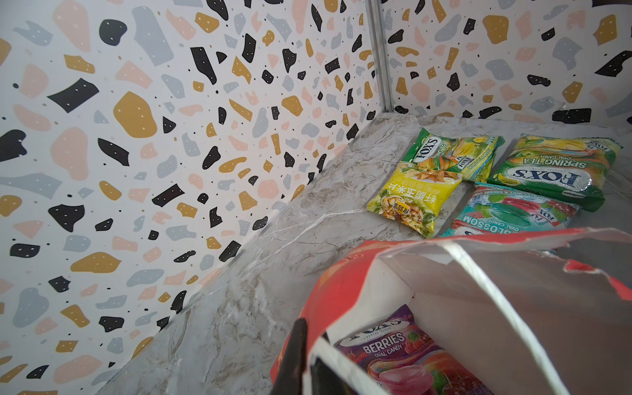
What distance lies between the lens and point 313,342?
7.8 cm

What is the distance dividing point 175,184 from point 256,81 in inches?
10.43

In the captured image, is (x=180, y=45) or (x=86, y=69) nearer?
(x=86, y=69)

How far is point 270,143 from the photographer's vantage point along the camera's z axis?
545mm

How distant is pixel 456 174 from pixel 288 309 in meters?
0.400

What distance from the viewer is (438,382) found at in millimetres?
215

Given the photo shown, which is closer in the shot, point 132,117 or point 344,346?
point 344,346

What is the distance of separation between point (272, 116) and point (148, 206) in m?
0.314

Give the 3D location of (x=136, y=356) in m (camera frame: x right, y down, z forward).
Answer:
(-0.378, 0.298, 0.472)

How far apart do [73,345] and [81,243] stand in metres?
0.192

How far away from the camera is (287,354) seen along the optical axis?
0.239 ft

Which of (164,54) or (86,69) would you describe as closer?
(86,69)

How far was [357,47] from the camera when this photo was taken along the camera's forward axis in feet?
2.051

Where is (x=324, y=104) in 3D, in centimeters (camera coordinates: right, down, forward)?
(3.4, -26.9, 61.2)

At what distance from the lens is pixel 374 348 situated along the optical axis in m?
0.265

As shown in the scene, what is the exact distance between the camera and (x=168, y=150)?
1.357ft

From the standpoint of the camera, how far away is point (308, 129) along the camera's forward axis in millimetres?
604
